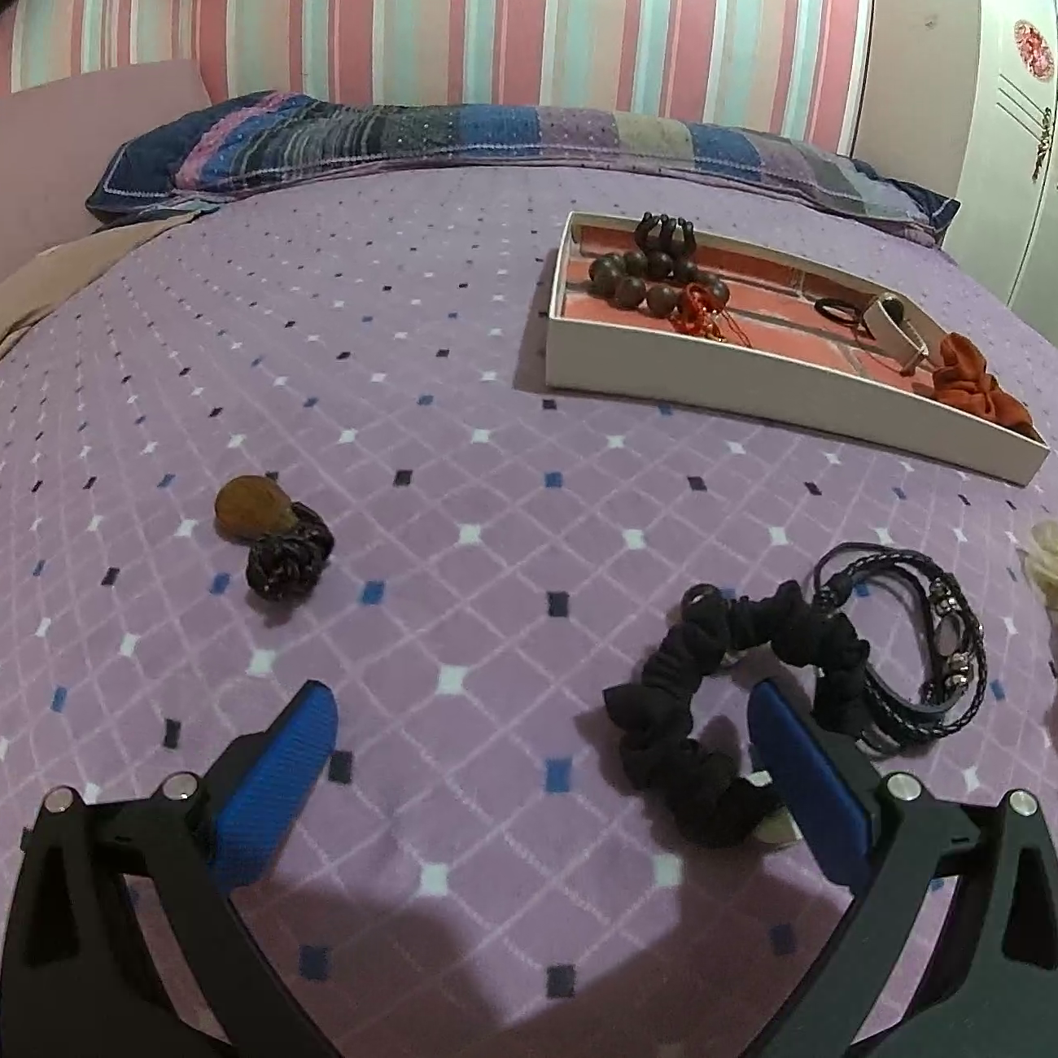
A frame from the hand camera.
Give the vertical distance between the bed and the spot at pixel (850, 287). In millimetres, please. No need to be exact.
21
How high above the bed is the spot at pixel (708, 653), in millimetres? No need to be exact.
18
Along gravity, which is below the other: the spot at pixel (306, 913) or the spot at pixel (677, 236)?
spot at pixel (306, 913)
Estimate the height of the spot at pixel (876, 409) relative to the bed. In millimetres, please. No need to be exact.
19
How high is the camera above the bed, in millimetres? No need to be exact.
121
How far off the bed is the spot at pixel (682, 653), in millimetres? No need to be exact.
18
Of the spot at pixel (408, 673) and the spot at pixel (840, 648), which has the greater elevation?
spot at pixel (840, 648)
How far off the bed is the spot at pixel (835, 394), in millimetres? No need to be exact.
22
